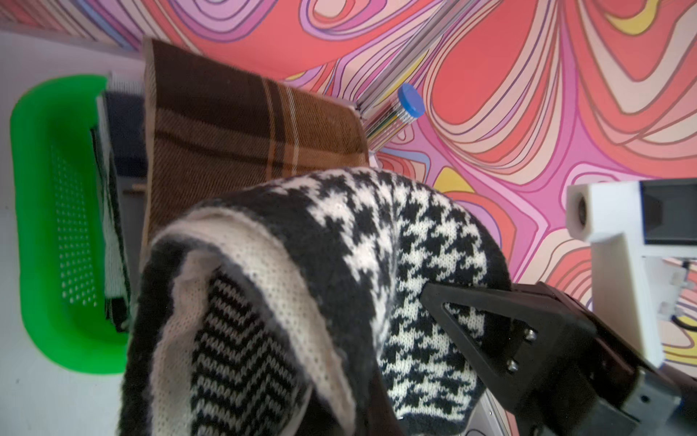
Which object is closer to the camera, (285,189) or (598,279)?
(285,189)

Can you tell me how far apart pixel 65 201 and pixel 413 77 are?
27.82 inches

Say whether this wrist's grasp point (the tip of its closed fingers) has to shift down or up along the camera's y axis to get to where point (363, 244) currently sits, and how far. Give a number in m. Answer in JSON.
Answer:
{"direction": "up", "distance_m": 0.040}

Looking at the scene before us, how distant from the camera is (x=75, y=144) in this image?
24.8 cm

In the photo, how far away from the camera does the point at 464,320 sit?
0.177 metres

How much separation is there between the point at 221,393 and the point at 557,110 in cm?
63.4

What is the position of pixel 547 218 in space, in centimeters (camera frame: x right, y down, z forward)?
(40.9, 0.9, 50.2)

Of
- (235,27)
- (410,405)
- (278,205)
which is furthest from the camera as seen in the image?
(235,27)

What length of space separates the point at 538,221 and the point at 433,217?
19.24 inches

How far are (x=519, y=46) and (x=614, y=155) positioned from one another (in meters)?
0.261

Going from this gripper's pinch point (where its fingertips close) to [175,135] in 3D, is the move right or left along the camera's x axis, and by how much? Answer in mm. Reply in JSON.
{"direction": "left", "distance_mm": 155}

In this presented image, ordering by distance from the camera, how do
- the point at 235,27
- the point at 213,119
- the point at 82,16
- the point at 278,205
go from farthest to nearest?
the point at 235,27, the point at 82,16, the point at 213,119, the point at 278,205

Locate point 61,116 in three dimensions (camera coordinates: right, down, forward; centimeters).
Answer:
(-27.0, -8.6, 22.8)

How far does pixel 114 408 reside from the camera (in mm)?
238

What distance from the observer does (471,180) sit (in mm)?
595

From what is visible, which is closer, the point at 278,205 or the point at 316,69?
the point at 278,205

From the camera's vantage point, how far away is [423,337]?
0.180 m

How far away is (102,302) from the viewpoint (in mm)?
238

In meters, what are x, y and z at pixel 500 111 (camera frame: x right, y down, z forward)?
(0.330, -0.211, 0.533)

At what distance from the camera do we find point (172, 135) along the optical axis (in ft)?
0.704

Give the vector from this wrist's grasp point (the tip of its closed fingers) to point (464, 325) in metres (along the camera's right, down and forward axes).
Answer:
(0.083, 0.025, 0.081)

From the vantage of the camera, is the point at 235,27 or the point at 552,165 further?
the point at 552,165

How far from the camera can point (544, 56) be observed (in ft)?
1.531

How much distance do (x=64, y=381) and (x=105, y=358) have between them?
99mm

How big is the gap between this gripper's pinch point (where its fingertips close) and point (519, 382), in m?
0.128

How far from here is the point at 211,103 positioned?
0.246 m

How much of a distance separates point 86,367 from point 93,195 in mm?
181
